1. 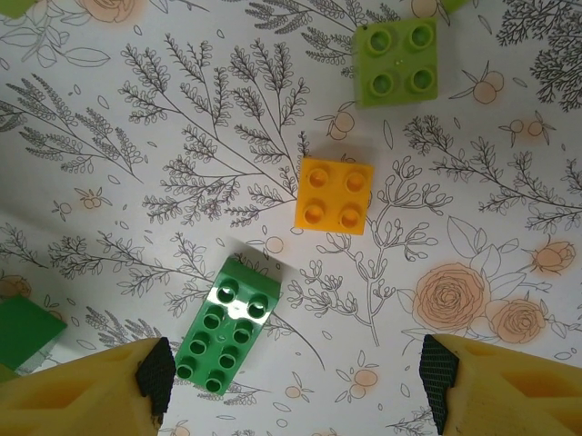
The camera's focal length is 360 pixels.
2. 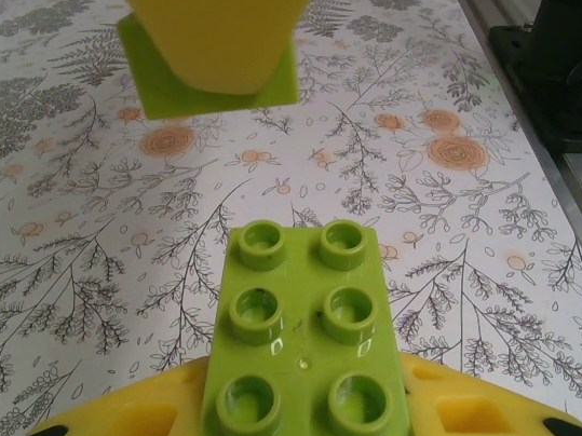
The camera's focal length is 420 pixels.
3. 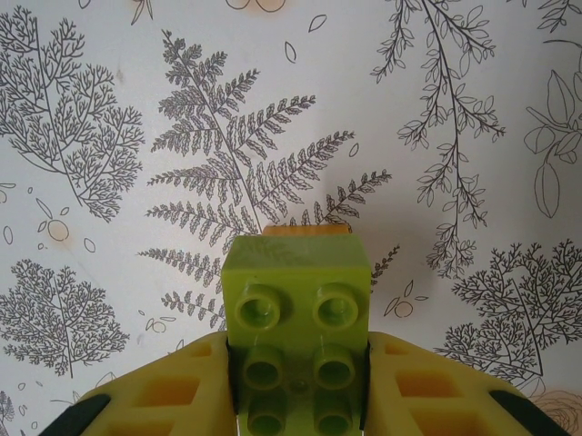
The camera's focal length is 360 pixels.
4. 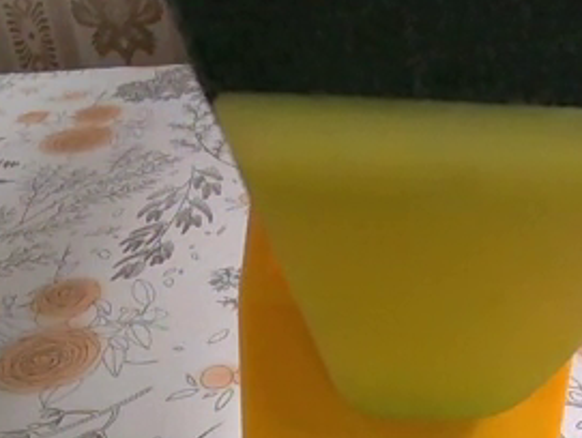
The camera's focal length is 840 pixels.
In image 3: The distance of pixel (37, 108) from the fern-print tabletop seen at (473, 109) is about 6.1 in.
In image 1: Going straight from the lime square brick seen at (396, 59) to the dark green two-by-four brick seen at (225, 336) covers 5.8 in.
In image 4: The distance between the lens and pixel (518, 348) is 2.4 in.
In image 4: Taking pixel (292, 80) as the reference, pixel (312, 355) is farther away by 1.3 in.
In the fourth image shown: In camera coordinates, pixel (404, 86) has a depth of 1.7 in.
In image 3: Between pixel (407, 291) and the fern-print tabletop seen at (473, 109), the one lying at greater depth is pixel (407, 291).
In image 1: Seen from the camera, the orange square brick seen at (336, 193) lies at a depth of 6.1 in.
